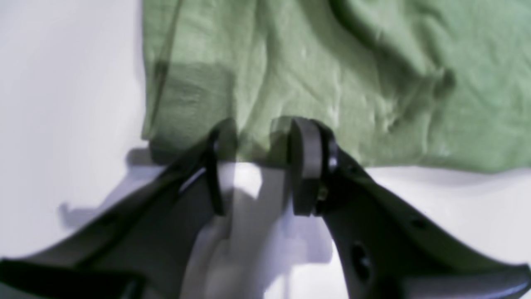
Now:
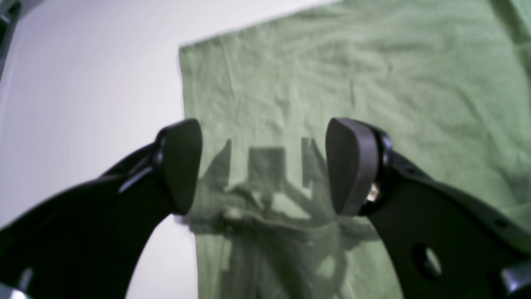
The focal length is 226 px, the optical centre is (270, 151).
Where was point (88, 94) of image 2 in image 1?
out of view
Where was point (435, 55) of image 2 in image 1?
out of view
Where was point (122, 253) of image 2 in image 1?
on the gripper
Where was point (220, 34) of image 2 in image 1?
out of view
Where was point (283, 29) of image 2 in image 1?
out of view
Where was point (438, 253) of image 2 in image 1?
on the gripper
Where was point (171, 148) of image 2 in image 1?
on the gripper
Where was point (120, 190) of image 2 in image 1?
on the gripper
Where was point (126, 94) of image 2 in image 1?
out of view
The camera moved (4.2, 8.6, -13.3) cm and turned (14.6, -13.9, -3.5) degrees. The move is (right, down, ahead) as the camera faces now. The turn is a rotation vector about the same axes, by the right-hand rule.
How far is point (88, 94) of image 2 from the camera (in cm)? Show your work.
Match in image 1: out of view, so can't triangulate
Estimated depth ≈ 31.4 cm
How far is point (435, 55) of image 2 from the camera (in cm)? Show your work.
Match in image 1: out of view, so can't triangulate
Estimated depth ≈ 20.3 cm
